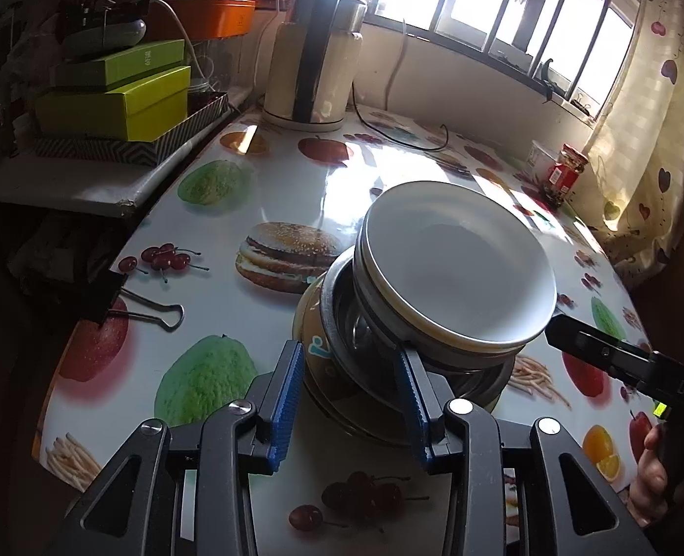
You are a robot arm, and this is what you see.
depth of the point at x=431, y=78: 56.7 centimeters
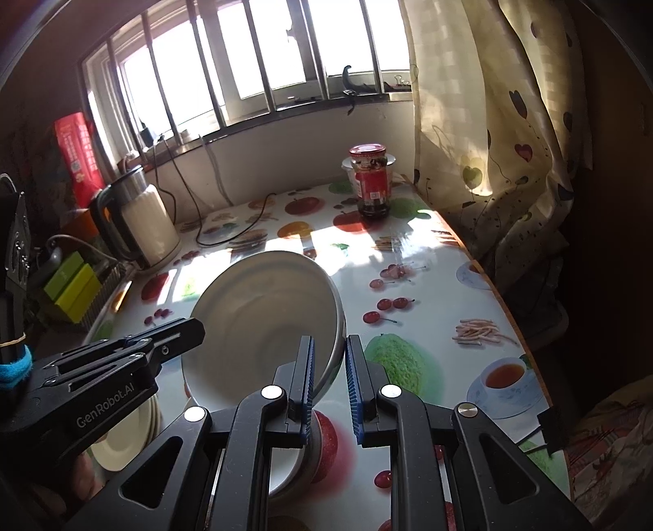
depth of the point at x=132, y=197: 40.1 centimeters
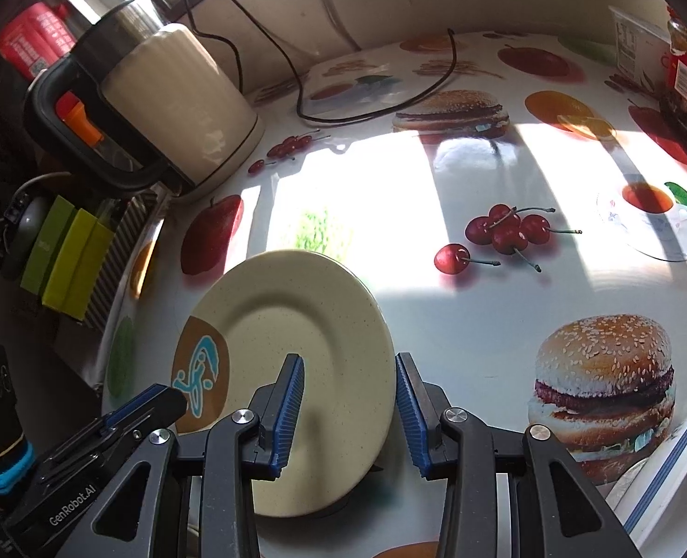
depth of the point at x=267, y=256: 16.7 centimeters
